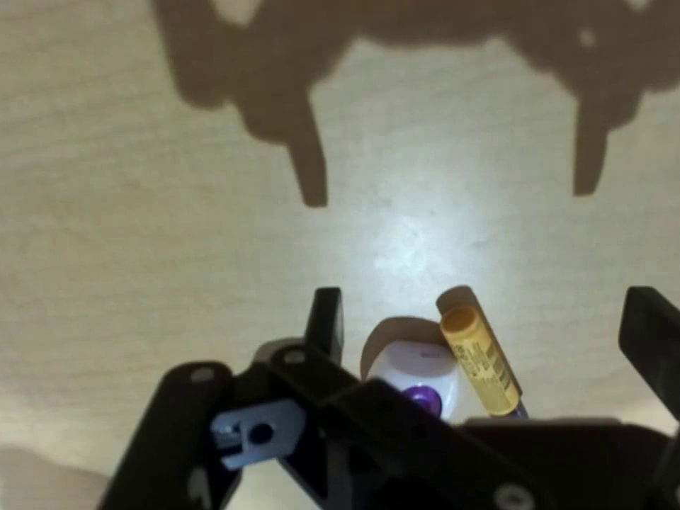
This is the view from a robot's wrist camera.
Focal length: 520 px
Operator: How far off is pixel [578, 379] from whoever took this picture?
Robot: 0.226 metres.
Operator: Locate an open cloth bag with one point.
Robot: Not visible.
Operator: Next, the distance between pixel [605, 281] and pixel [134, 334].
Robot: 0.189 metres.
